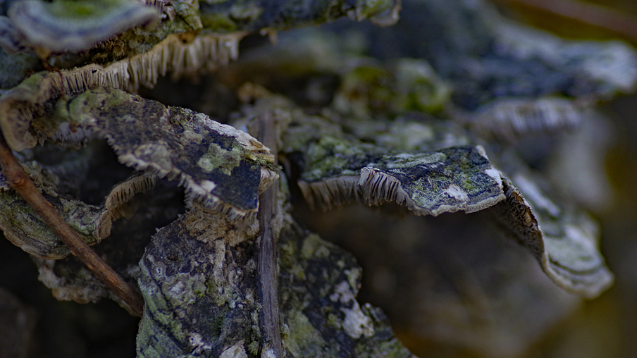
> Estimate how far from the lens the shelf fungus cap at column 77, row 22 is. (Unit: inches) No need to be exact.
3 in
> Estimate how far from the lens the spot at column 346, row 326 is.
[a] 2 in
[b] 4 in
[b]
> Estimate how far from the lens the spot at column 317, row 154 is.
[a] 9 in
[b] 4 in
[b]
